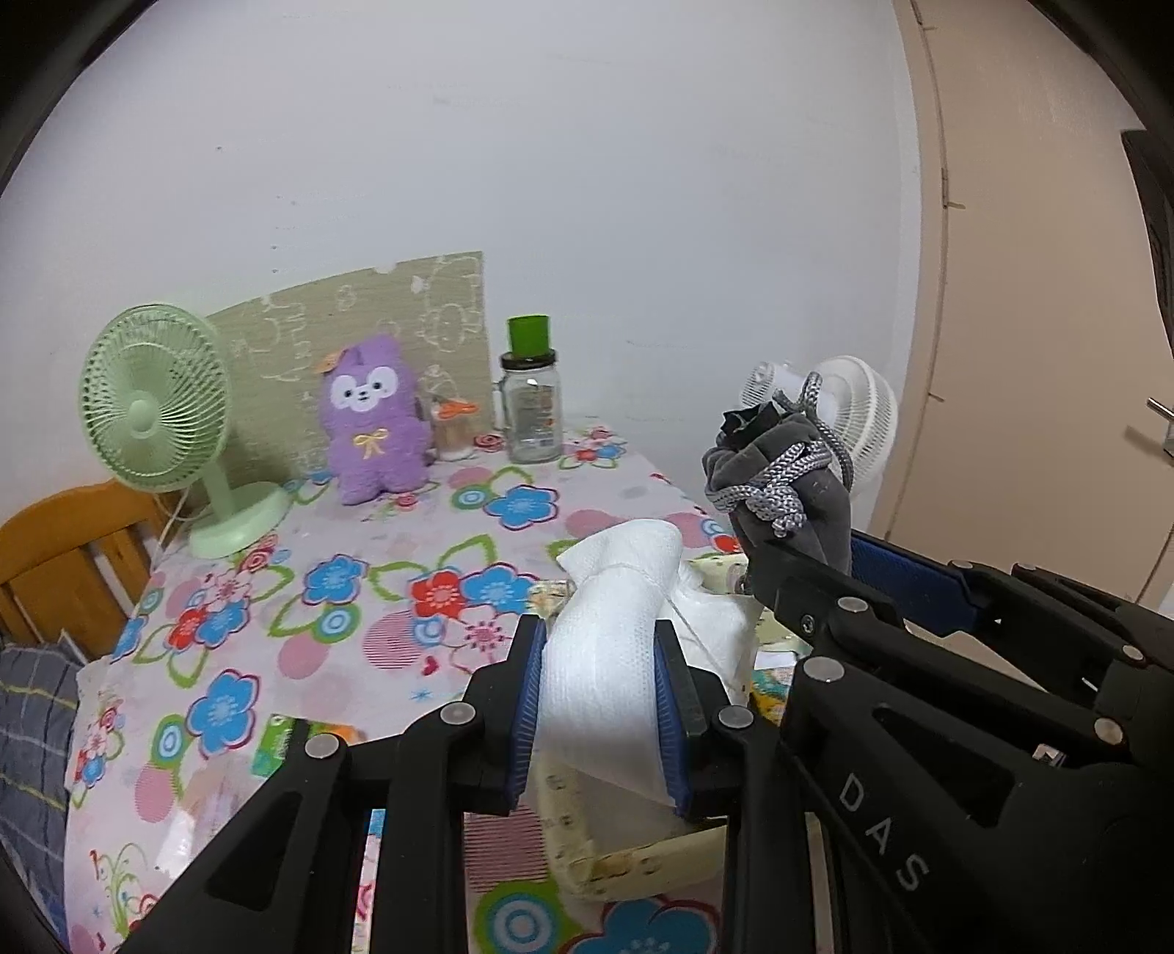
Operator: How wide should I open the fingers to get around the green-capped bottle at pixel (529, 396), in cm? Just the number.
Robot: 7.6
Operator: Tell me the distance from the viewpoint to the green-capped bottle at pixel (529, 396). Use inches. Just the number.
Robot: 21.5
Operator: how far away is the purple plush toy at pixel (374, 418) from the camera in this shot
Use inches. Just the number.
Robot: 19.9
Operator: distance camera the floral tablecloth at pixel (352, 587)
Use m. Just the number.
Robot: 0.387
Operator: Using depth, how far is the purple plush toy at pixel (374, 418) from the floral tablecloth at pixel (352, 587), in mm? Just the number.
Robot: 225
